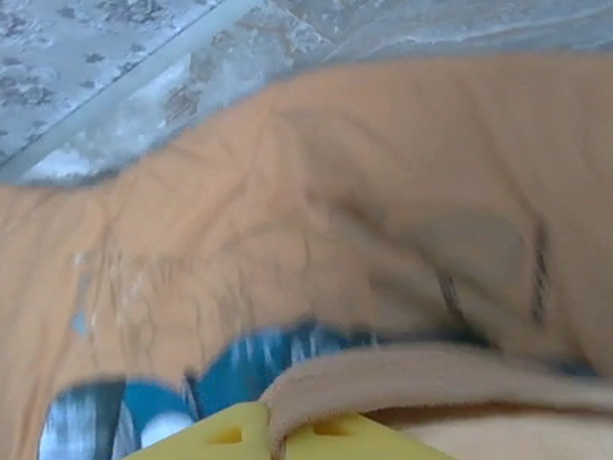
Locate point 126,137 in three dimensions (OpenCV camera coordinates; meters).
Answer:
(-0.127, -0.065, 0.426)

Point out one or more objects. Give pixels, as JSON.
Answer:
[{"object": "thick tan hem", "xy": [442, 373]}]

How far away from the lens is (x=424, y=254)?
11.56 inches

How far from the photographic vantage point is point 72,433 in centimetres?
35.5

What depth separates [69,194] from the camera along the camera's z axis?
418mm

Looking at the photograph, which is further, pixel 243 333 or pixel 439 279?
pixel 243 333

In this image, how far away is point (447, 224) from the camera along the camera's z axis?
29.0cm

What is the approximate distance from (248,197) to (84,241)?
0.402 feet

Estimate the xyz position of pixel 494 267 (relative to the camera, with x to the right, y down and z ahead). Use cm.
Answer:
(8.1, 1.6, 27.6)

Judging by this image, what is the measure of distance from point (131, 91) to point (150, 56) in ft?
0.093

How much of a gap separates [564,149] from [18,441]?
1.116ft

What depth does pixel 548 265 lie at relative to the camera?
0.869ft

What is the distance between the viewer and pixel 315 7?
0.357 metres

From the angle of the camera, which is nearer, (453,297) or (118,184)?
(453,297)

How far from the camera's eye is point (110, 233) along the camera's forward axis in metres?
0.396

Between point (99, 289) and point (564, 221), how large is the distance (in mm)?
268

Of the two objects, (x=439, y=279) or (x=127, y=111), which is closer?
(x=439, y=279)

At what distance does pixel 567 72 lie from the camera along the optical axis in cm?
27.4
